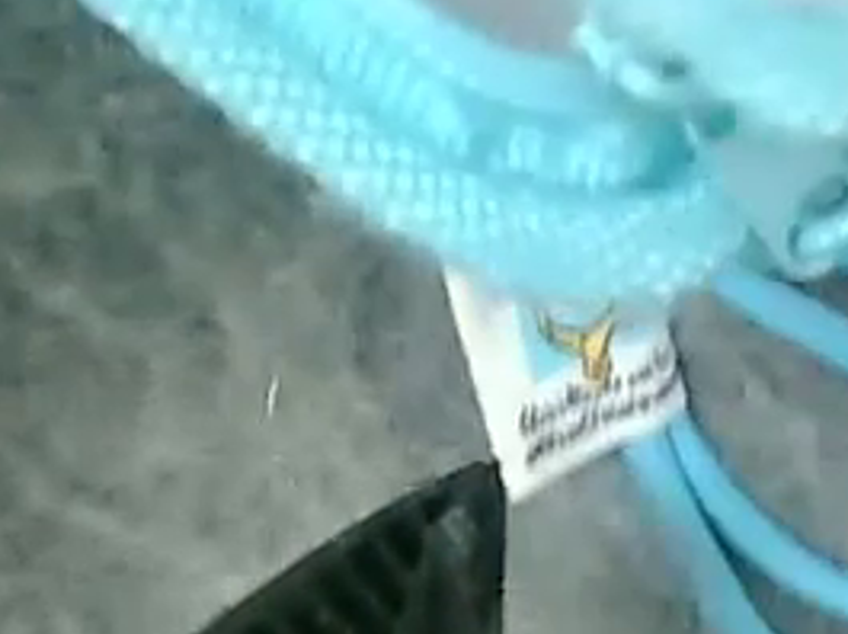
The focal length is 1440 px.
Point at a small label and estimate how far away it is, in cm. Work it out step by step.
Pixel: (571, 379)
Edge pixels: (474, 389), (667, 330)
Size in the image = √((667 - 474)² + (389 - 330)²) = 202 px
True size ≈ 2.5 cm
Depth = focal length · true size / size in the image = 1440 · 2.5 / 202 = 17.8 cm
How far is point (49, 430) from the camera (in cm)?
16.8
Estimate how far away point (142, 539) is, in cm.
16.7
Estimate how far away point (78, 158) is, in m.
0.176
